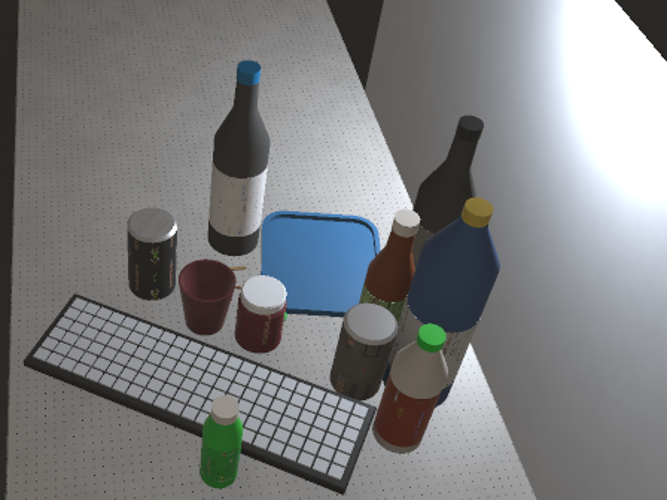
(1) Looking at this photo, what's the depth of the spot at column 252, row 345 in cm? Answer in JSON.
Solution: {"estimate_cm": 116.3}
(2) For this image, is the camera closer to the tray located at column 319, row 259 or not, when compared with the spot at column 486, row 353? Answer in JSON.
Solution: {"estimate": true}
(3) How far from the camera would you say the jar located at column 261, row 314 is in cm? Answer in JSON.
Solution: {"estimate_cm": 112.2}
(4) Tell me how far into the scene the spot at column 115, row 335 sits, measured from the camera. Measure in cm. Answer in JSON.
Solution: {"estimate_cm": 114.5}
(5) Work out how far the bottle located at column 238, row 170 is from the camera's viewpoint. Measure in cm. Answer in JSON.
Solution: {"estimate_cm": 118.6}
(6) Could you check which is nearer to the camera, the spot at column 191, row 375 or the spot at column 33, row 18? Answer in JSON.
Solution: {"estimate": "spot at column 191, row 375"}
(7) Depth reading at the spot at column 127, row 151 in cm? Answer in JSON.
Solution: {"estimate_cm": 143.4}
